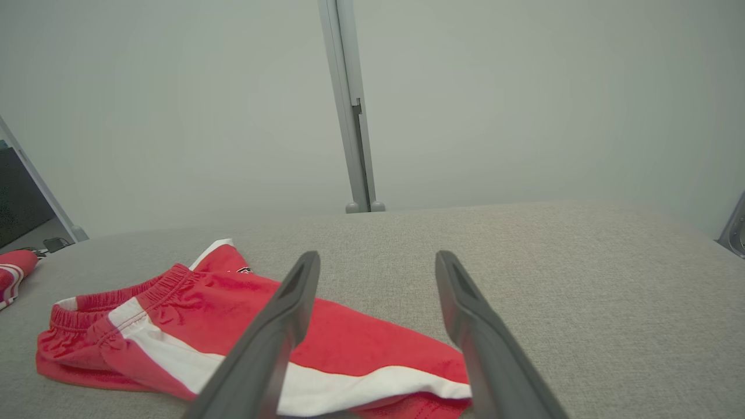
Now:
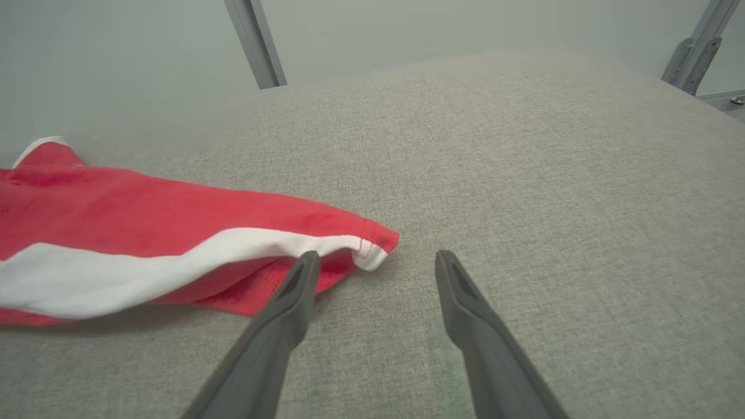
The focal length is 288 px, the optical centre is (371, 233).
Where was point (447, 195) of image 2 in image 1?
[539, 349]
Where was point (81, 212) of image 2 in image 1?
hidden
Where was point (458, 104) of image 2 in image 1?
[540, 261]
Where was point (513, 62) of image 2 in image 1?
[583, 223]
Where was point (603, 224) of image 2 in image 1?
[671, 398]
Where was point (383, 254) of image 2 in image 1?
hidden
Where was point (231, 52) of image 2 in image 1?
[337, 169]
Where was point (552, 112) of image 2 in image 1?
[623, 281]
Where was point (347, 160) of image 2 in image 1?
hidden
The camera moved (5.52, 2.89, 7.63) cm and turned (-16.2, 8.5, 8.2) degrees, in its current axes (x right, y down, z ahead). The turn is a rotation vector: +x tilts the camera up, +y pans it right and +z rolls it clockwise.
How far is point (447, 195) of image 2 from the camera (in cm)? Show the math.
In image 1: (539, 349)
Lens distortion: small
With the camera's turn undone = (539, 349) rotated by (16.2, -8.5, -8.2) degrees = (486, 239)
Parallax in y = 239 - 195 = 44 px
Pixels from centre = 239 - 233 = 6 px
Depth = (focal length × move down - pixels from centre × move ahead) / parallax = (288 × 2.89 - 6 × 7.63) / 44 = (832.32 - 45.78) / 44 = 786.54 / 44 = 17.9 cm
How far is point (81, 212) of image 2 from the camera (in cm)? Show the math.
In image 1: hidden, so can't triangulate
Depth ≈ 15.0 cm
